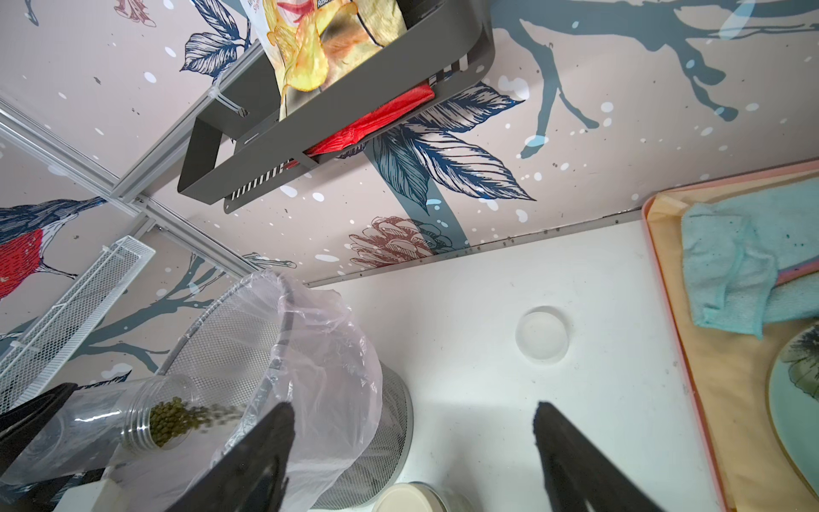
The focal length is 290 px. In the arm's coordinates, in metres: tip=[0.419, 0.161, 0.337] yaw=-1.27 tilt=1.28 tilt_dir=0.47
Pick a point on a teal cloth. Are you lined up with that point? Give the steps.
Teal cloth: at (726, 271)
Going straight down, the gripper lands at: (565, 509)
Offset right in the image ≈ 0.238 m
Offset up in the image ≈ 0.184 m
Image right, in the arm's axes = (cos(yaw), sin(yaw)) = (cos(-1.27), sin(-1.27)) = (0.296, -0.955)
Image up, in the arm's axes = (-sin(yaw), cos(yaw)) = (0.955, 0.296)
Move = offset right × image right + offset up × image up = 0.238 × (0.296, -0.955) + 0.184 × (0.955, 0.296) = (0.246, -0.173) m
Goal = tip + move = (0.419, 0.161) + (0.246, -0.173) = (0.665, -0.012) m
Length of the move = √(0.246² + (-0.173)²) = 0.301 m
Lined up (within 0.02 m)? 0.301 ≥ 0.02, so no
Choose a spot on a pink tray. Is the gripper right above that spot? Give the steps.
Pink tray: at (665, 310)
Going straight down, the gripper lands at: (565, 509)
Offset right in the image ≈ 0.173 m
Offset up in the image ≈ 0.167 m
Image right, in the arm's axes = (cos(yaw), sin(yaw)) = (cos(-1.27), sin(-1.27)) = (0.296, -0.955)
Image up, in the arm's axes = (-sin(yaw), cos(yaw)) = (0.955, 0.296)
Move = offset right × image right + offset up × image up = 0.173 × (0.296, -0.955) + 0.167 × (0.955, 0.296) = (0.211, -0.116) m
Goal = tip + move = (0.419, 0.161) + (0.211, -0.116) = (0.630, 0.045) m
Length of the move = √(0.211² + (-0.116)²) = 0.241 m
Lined up (within 0.02 m)? 0.241 ≥ 0.02, so no
